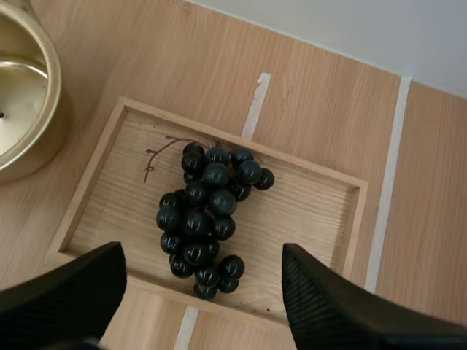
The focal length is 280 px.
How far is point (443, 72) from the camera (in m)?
0.318
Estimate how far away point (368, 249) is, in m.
0.293
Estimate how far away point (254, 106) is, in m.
0.312
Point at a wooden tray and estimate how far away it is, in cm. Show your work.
Pixel: (311, 209)
Opposite edges: (83, 176), (351, 268)
Span in pixels = sqrt((351 - 83)^2 + (268 - 176)^2) = 283 px
Real span ≈ 26.1 cm
Depth = focal length * real span / span in pixels = 280 * 26.1 / 283 = 25.8 cm
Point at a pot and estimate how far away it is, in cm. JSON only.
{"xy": [31, 111], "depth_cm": 28.2}
